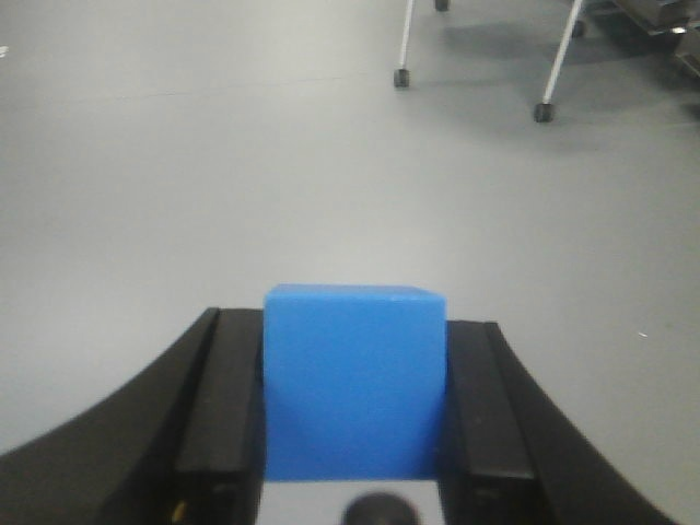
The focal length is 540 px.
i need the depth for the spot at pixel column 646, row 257 131.3 cm
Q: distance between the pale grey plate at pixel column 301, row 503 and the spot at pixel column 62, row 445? 104.4 cm
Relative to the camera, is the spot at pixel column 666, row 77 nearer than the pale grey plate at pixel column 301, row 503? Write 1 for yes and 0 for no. 0
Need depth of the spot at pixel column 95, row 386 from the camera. 113.3 cm
